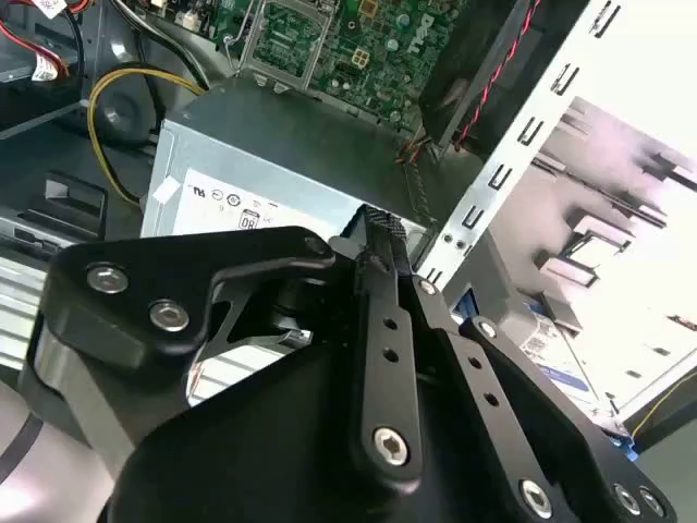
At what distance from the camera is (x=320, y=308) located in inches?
4.40

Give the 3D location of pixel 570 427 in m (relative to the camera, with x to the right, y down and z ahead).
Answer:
(0.047, 0.035, 0.090)

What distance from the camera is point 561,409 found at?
93 mm

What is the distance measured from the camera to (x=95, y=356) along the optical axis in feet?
0.225

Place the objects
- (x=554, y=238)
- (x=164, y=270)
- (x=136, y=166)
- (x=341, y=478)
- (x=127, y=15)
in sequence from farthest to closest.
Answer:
(x=554, y=238) > (x=136, y=166) > (x=127, y=15) > (x=164, y=270) > (x=341, y=478)

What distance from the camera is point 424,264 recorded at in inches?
8.47

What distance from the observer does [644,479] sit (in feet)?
0.271

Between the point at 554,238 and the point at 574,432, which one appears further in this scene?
the point at 554,238

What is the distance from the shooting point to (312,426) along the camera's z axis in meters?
0.070

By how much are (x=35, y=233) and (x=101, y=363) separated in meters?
0.195

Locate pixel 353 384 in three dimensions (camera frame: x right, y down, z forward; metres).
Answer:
(0.001, 0.021, 0.074)

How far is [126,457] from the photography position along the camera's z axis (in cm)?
6.1

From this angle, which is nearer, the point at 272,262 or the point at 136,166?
the point at 272,262

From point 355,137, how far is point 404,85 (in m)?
0.063

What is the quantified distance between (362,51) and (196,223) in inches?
6.64

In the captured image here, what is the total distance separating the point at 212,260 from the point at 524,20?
0.151m

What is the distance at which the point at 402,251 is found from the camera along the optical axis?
0.468 ft

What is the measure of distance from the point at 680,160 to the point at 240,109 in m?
0.345

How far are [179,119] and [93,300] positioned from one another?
156 mm

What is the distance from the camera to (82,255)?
7.6cm

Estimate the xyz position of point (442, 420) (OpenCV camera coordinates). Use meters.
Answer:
(0.019, 0.031, 0.084)

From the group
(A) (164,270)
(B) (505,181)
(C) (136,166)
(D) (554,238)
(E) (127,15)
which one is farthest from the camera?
(D) (554,238)

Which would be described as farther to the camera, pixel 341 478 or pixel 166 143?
pixel 166 143
